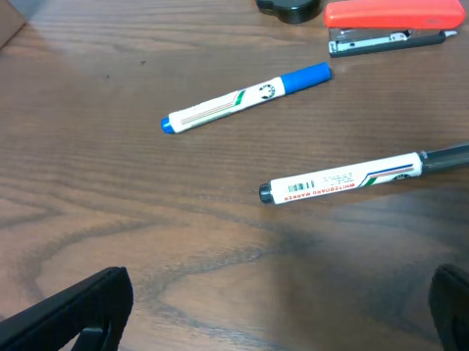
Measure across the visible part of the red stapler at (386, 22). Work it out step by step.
Physical span ~ 9.9 cm
Opposite edges: (329, 30), (464, 13)
Apparent span = sqrt((464 - 329)**2 + (30 - 13)**2) = 136 px
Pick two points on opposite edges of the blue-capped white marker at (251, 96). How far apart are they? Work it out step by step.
Physical span ~ 13.8 cm
Opposite edges: (162, 127), (330, 70)
Apparent span = sqrt((330 - 162)**2 + (127 - 70)**2) = 177 px
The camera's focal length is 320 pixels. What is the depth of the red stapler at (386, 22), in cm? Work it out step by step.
Distance = focal length * physical span / apparent span = 320 * 9.9 / 136 = 23.3 cm
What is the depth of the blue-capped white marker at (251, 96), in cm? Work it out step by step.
Distance = focal length * physical span / apparent span = 320 * 13.8 / 177 = 24.9 cm
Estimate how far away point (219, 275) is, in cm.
19.4
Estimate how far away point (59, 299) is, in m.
0.07
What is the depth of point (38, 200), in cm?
24.9
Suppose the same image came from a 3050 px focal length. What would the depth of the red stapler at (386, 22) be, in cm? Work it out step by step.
Distance = focal length * physical span / apparent span = 3050 * 9.9 / 136 = 222.0 cm
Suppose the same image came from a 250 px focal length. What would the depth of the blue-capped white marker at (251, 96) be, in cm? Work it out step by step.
Distance = focal length * physical span / apparent span = 250 * 13.8 / 177 = 19.5 cm
